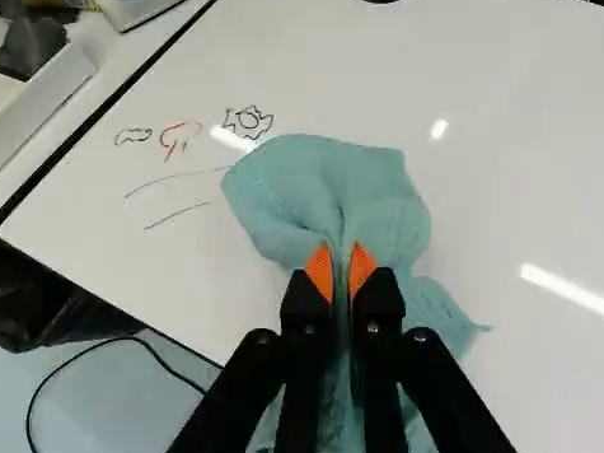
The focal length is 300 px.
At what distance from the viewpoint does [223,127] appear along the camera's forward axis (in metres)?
0.333

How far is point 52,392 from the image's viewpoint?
39.92 inches

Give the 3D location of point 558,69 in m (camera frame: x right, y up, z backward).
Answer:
(0.307, 0.188, -0.316)

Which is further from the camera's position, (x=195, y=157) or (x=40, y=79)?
(x=40, y=79)

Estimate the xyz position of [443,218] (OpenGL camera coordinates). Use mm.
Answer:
(132, 8, -271)

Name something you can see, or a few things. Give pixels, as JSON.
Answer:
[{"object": "green towel", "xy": [335, 176]}]

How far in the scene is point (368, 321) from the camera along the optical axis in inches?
5.17

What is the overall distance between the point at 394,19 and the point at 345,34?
0.237 ft

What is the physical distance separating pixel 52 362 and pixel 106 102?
985 mm

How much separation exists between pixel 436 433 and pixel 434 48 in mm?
397

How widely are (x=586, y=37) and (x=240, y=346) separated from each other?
523 millimetres

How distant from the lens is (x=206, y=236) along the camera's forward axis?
0.290 m

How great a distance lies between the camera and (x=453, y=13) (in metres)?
0.365

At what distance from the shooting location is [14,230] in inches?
12.23

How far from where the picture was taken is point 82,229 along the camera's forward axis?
0.305 m

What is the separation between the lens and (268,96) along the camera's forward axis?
344mm

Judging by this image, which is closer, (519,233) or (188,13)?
(519,233)
